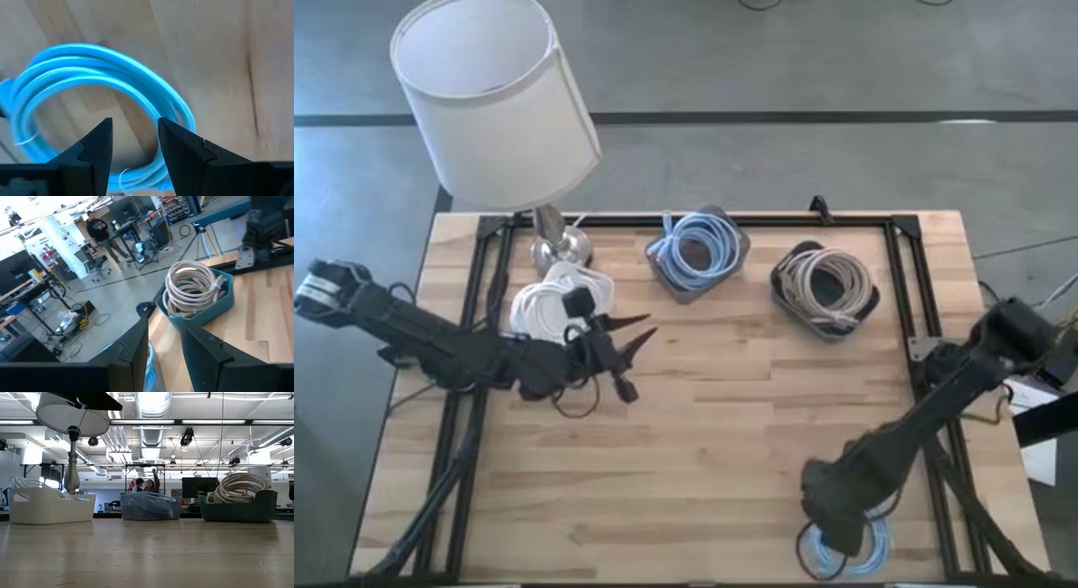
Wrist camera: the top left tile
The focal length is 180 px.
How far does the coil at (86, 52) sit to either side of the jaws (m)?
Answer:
left 0.034 metres
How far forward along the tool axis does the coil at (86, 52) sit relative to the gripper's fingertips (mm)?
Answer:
22 millimetres
